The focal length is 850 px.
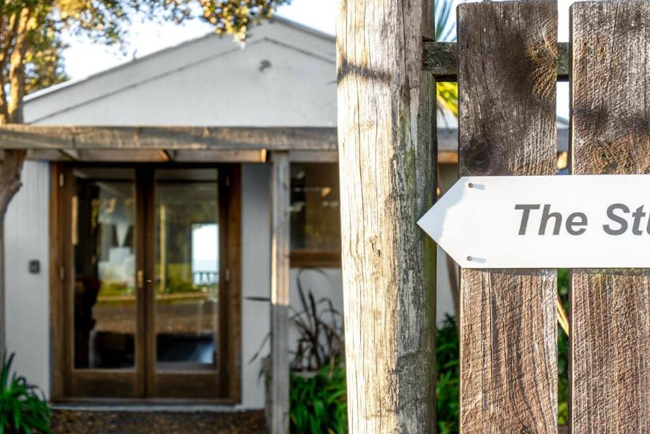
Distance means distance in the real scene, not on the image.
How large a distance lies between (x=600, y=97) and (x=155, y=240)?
6694 mm

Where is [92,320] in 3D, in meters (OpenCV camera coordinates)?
(-2.25, 1.00, 8.06)

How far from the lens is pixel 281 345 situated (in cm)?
580

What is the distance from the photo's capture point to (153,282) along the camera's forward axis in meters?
8.10

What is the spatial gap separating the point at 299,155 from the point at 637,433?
5254 mm

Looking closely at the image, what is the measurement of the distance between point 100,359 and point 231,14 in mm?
3492

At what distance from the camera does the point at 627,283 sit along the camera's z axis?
70.9 inches

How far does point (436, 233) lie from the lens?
5.98ft

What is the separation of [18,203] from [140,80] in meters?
1.64

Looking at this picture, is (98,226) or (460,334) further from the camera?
(98,226)

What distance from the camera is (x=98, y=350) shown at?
26.5 feet

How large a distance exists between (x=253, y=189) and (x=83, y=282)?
187 cm

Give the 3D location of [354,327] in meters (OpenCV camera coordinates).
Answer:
(0.06, 0.25, 1.89)

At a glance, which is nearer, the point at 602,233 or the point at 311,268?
the point at 602,233

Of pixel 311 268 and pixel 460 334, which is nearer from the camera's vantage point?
pixel 460 334

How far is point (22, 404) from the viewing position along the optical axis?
6.46 meters

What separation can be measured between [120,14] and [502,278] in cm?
577

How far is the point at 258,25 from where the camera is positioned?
7930mm

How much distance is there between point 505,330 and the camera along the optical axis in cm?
180

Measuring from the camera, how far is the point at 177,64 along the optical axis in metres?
8.01

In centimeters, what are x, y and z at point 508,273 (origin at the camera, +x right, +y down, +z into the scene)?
(38, 12, 181)
